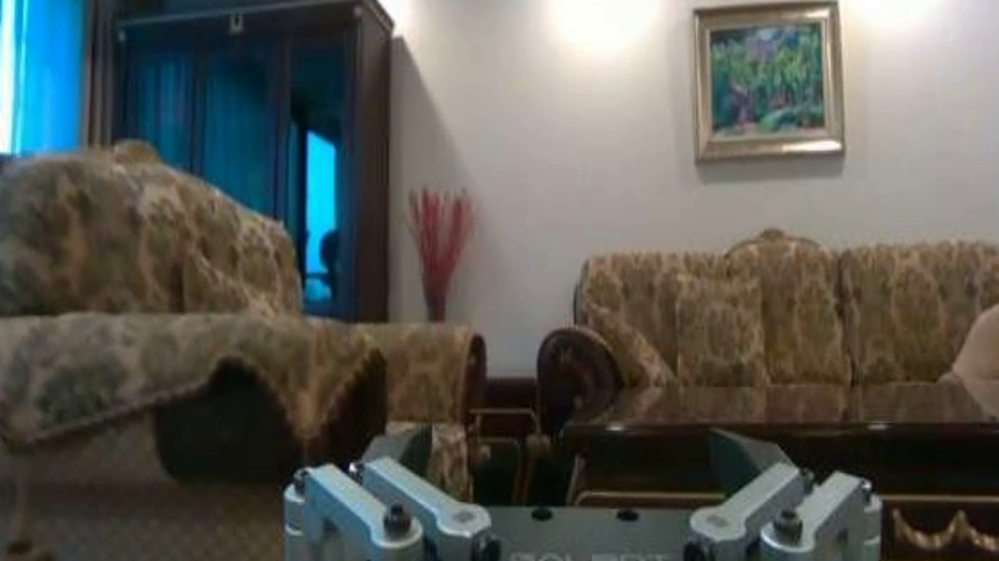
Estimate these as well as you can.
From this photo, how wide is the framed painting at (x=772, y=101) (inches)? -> Approximately 30.8 in.
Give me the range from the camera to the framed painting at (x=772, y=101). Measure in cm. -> Approximately 324.3 cm.
